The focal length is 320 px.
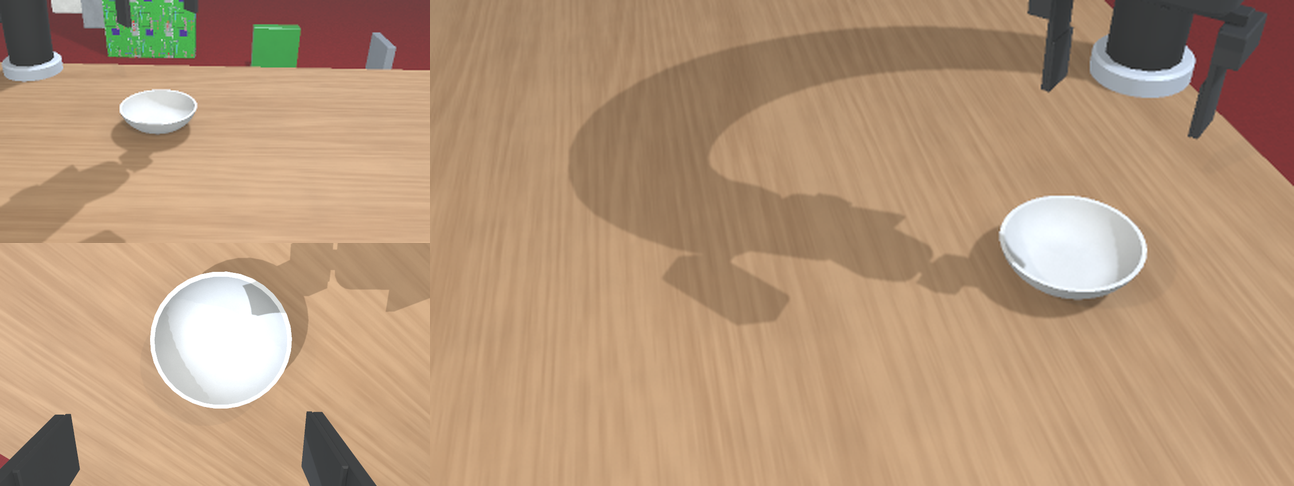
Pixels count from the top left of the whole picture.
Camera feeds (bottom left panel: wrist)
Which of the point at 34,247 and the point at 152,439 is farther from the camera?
the point at 152,439

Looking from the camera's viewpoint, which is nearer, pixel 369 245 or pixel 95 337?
pixel 369 245

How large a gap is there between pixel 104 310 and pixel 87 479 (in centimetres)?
15.5

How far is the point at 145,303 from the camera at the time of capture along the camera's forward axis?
9.23 inches

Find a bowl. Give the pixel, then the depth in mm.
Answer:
[220, 339], 238 mm

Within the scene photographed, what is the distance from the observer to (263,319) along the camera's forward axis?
0.227m

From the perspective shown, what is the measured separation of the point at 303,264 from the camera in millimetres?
224

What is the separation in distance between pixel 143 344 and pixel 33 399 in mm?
106

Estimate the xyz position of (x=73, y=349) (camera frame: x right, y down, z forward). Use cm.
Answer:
(-11.0, -1.2, 24.6)

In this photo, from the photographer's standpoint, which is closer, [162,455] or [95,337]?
[95,337]

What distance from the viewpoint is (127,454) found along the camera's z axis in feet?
0.907

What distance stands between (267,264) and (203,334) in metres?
0.068

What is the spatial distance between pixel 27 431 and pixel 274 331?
0.222 meters

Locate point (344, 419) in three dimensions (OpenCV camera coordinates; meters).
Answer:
(0.107, 0.046, 0.263)

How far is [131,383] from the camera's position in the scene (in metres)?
0.255

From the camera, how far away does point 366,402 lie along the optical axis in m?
0.258

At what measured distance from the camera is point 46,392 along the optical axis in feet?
0.848

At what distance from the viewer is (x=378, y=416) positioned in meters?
0.262
